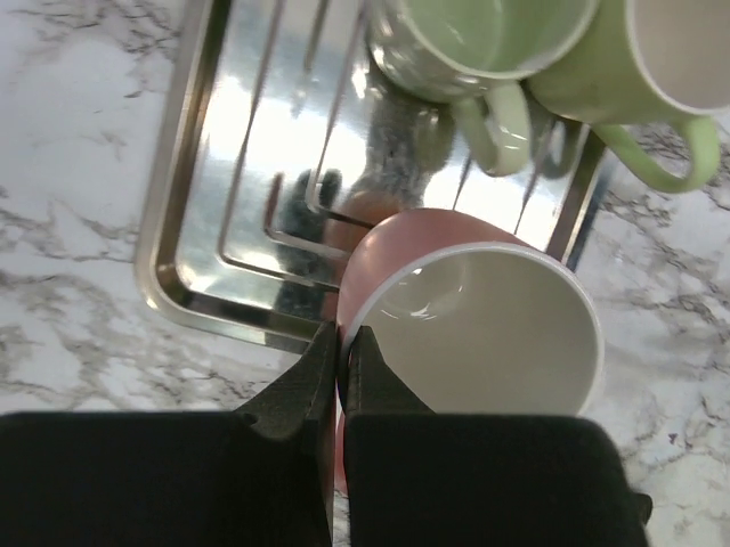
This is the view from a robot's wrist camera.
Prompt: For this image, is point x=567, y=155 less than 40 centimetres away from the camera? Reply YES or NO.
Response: YES.

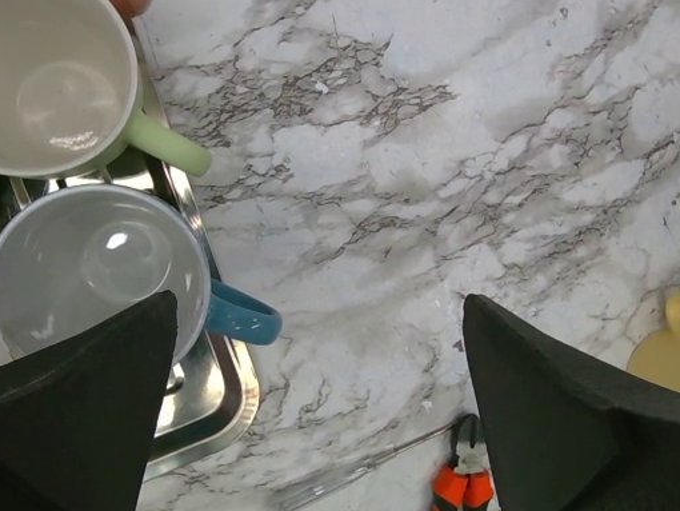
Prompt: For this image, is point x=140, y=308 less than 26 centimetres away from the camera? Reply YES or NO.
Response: YES.

